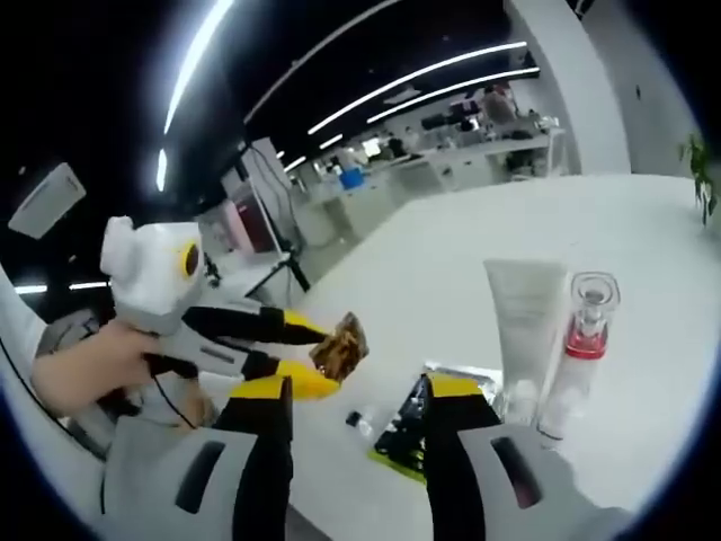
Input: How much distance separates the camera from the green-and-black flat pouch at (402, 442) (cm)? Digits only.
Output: 22.3
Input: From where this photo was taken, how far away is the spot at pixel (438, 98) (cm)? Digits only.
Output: 348.9
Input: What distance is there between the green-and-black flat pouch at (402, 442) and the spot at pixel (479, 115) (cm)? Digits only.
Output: 475.4
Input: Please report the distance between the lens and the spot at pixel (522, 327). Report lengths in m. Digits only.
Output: 0.139
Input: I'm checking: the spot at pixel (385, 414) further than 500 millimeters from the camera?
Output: Nope
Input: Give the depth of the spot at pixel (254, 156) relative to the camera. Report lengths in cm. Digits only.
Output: 378.5
